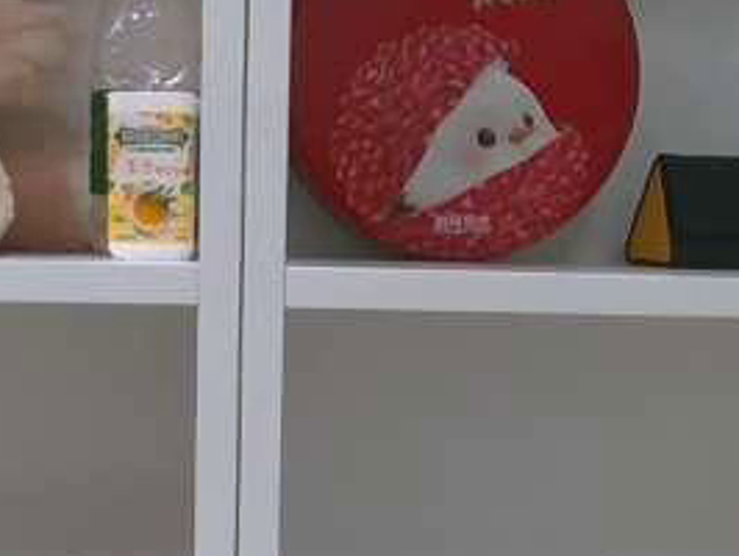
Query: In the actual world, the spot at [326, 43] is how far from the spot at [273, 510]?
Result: About 28.7 cm.
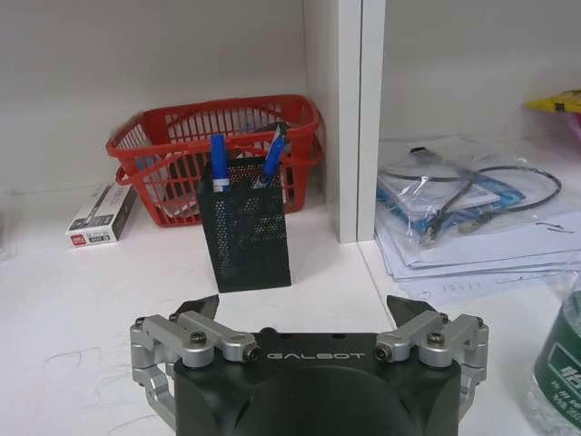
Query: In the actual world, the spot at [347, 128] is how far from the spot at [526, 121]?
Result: About 46.1 cm.
